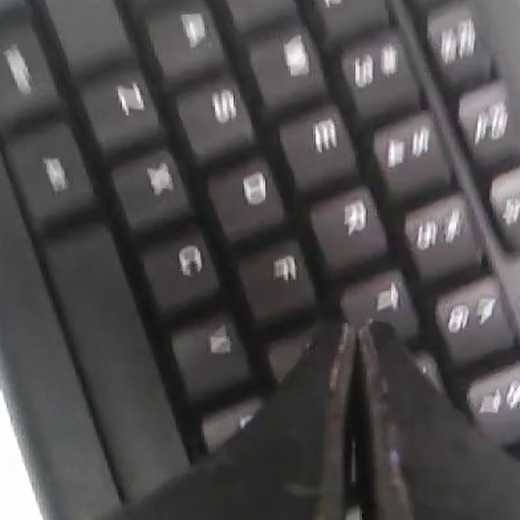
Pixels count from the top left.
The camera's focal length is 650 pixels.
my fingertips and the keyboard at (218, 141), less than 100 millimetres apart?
yep
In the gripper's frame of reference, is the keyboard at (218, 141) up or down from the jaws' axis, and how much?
up by 39 millimetres
